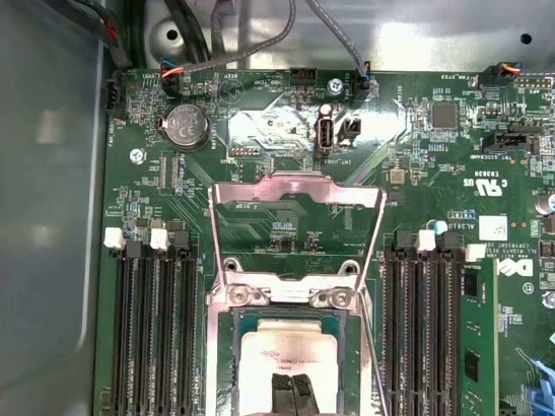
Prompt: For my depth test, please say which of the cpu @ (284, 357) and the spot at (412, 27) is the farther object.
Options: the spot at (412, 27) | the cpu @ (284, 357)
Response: the spot at (412, 27)

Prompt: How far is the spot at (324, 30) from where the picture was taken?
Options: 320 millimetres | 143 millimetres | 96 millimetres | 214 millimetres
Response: 214 millimetres

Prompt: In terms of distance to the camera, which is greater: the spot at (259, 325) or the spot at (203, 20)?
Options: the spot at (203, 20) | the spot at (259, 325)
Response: the spot at (203, 20)

